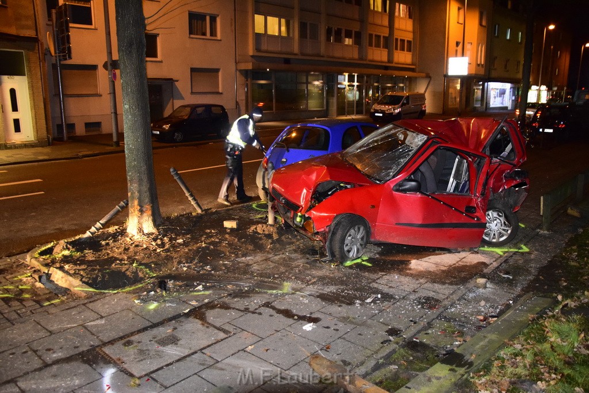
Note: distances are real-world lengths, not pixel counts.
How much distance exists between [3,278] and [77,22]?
19794mm

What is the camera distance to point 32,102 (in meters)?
19.0

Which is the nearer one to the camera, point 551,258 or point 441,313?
point 441,313

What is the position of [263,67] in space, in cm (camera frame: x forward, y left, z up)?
(3038, 198, 816)

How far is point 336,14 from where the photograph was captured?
3700 cm

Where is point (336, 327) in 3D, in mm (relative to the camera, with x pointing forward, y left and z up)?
(4828, -424, -1314)

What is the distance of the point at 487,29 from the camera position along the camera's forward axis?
51812 mm

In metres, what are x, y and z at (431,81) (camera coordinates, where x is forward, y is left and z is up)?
(48.00, -13.67, 11.46)

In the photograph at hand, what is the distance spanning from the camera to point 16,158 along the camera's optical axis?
16203 mm

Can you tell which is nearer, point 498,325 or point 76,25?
point 498,325

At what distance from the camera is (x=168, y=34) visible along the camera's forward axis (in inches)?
1030

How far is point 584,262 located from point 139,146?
6.69m

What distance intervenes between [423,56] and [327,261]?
1788 inches

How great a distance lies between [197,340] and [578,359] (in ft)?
11.1

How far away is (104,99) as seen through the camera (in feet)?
77.4

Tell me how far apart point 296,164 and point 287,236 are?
1153mm

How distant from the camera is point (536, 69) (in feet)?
213

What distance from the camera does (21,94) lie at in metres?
19.0

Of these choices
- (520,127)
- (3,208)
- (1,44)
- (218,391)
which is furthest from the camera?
(520,127)

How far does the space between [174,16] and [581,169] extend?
69.1ft

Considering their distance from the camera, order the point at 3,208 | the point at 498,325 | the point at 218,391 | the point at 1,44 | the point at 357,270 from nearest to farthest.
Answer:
the point at 218,391, the point at 498,325, the point at 357,270, the point at 3,208, the point at 1,44

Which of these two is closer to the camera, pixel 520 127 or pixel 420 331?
pixel 420 331

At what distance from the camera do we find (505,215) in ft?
24.2
